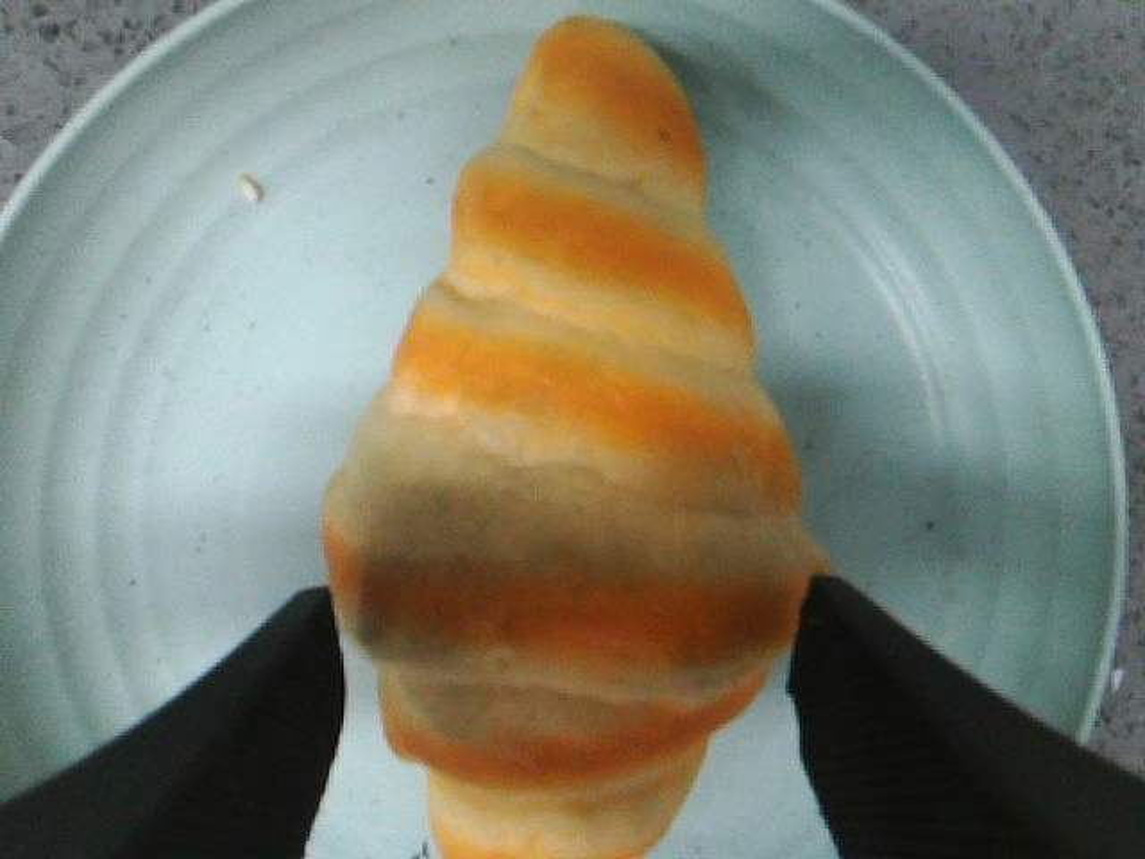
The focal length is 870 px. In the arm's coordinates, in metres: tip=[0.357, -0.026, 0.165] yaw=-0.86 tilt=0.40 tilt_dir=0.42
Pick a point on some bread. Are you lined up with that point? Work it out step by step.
Bread: pixel (575, 555)
Going straight down, the gripper lands at: (582, 644)
Gap right in the image ≈ 0.000 m
Gap up in the image ≈ 0.012 m
Image right, in the arm's axes = (cos(yaw), sin(yaw)) = (cos(-0.86), sin(-0.86)) = (0.652, -0.758)
Image up, in the arm's axes = (-sin(yaw), cos(yaw)) = (0.758, 0.652)
Move = gap right * image right + gap up * image up = 0.000 * (0.652, -0.758) + 0.012 * (0.758, 0.652) = (0.009, 0.008) m
Target = tip + move = (0.357, -0.026) + (0.009, 0.008) = (0.366, -0.018) m
Distance to move = sqrt(0.009^2 + 0.008^2) = 0.012 m
Lined up (within 0.02 m)? 0.012 < 0.02, so yes
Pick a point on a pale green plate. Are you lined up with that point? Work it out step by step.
Pale green plate: pixel (197, 335)
Going straight down, the gripper lands at: (582, 644)
Gap right in the image ≈ -0.062 m
Gap up in the image ≈ 0.049 m
Image right, in the arm's axes = (cos(yaw), sin(yaw)) = (cos(-0.86), sin(-0.86)) = (0.652, -0.758)
Image up, in the arm's axes = (-sin(yaw), cos(yaw)) = (0.758, 0.652)
Move = gap right * image right + gap up * image up = -0.062 * (0.652, -0.758) + 0.049 * (0.758, 0.652) = (-0.003, 0.079) m
Target = tip + move = (0.357, -0.026) + (-0.003, 0.079) = (0.354, 0.053) m
Distance to move = sqrt((-0.003)^2 + 0.079^2) = 0.079 m
Lined up (within 0.02 m)? 0.079 >= 0.02, so no
